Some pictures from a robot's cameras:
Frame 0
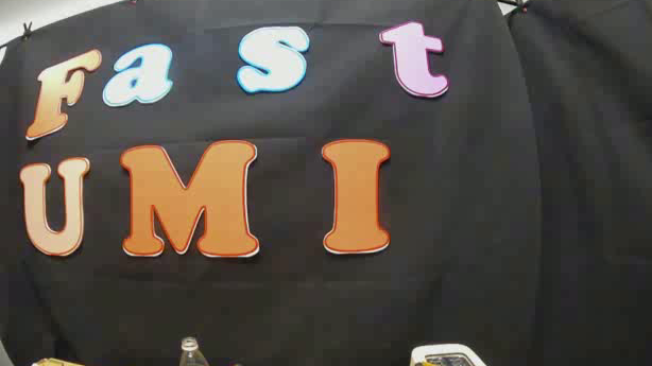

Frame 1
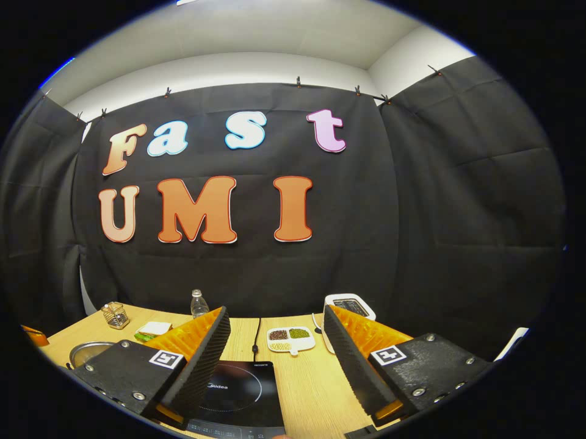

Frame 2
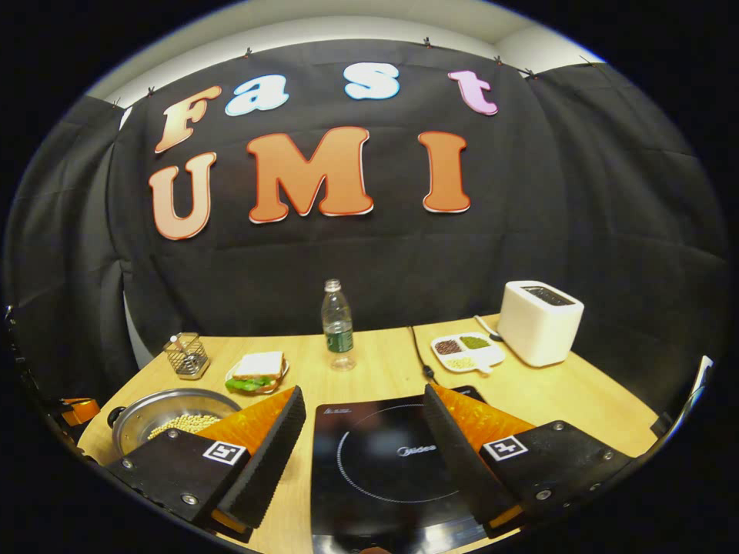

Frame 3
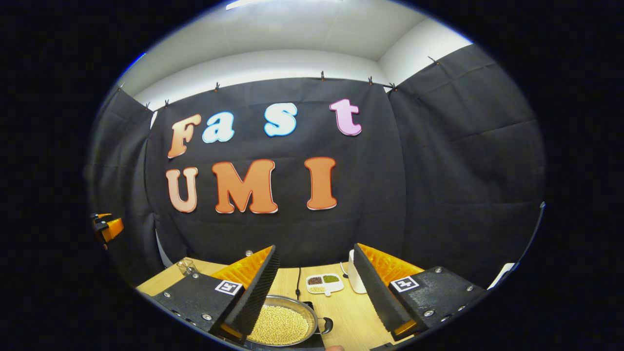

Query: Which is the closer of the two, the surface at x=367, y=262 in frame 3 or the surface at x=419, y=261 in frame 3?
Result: The surface at x=367, y=262 in frame 3.
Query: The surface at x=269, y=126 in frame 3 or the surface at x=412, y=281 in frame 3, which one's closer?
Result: The surface at x=412, y=281 in frame 3.
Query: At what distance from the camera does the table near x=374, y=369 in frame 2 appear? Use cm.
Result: ~51.9 centimeters.
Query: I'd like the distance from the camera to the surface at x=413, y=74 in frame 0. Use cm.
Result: ~90.7 centimeters.
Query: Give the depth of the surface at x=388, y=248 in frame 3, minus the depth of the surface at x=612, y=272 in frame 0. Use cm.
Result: 25.8 centimeters.
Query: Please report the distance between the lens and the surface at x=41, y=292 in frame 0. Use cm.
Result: ~71.5 centimeters.
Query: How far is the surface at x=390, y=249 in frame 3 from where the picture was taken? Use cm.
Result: ~86.4 centimeters.
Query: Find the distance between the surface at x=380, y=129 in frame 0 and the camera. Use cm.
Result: ~86.5 centimeters.
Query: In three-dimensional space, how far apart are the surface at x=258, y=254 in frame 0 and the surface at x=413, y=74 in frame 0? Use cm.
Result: ~69.5 centimeters.
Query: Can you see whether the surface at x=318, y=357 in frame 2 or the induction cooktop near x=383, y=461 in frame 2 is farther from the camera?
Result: The surface at x=318, y=357 in frame 2.
